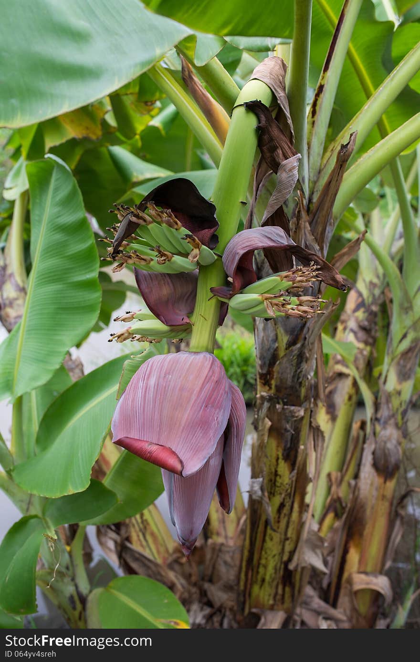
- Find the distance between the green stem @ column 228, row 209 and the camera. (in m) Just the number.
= 0.76
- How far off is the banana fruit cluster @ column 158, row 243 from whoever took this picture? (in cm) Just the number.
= 79
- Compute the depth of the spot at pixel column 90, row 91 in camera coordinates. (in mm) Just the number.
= 718
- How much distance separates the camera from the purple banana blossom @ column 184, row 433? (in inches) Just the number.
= 26
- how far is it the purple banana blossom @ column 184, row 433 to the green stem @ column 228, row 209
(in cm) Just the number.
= 29
